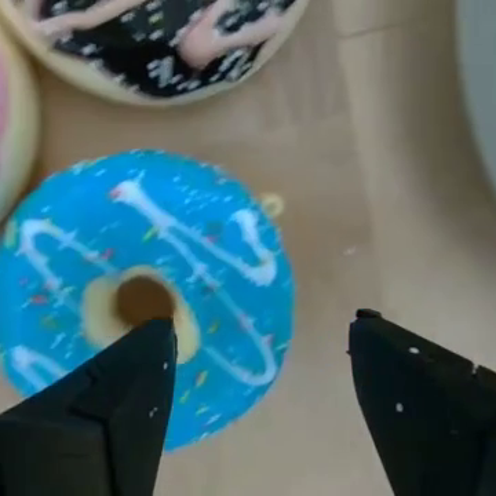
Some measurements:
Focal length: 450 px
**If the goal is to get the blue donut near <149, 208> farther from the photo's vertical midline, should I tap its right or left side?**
right

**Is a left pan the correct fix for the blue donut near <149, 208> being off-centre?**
yes

